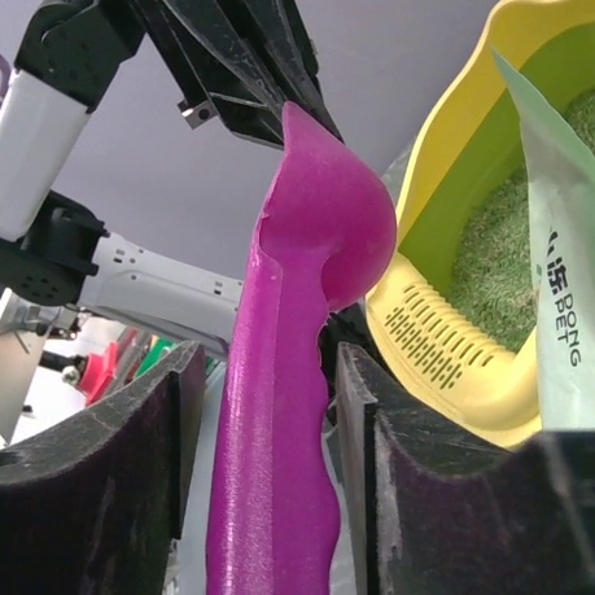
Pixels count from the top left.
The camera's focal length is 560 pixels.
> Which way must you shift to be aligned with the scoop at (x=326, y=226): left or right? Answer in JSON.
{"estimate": "right"}
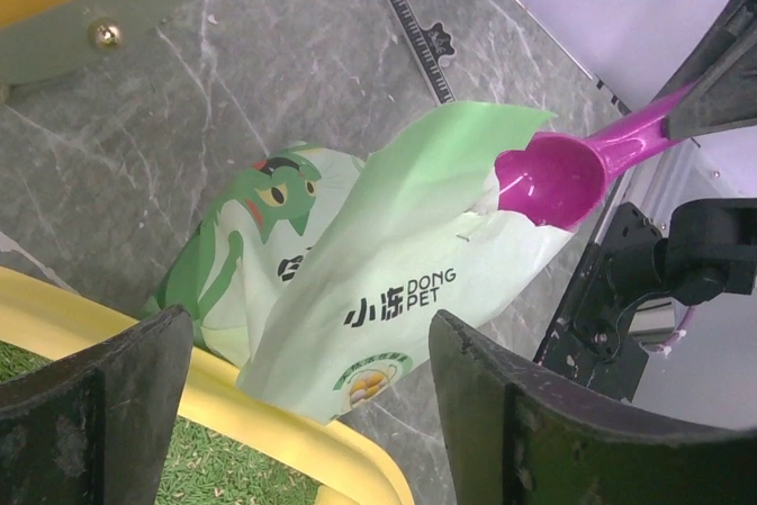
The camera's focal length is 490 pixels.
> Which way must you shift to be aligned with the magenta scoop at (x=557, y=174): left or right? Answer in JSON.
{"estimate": "right"}
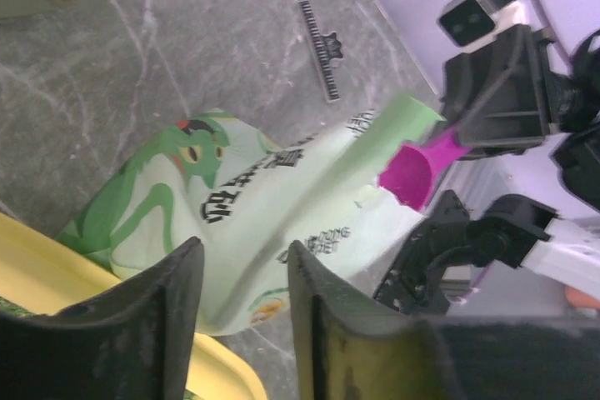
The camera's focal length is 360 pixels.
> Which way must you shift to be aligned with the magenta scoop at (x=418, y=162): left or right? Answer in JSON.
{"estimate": "right"}
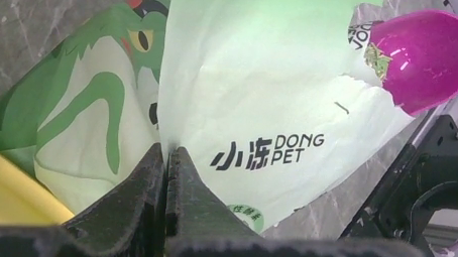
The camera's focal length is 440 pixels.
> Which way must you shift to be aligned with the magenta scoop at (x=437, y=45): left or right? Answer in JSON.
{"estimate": "right"}
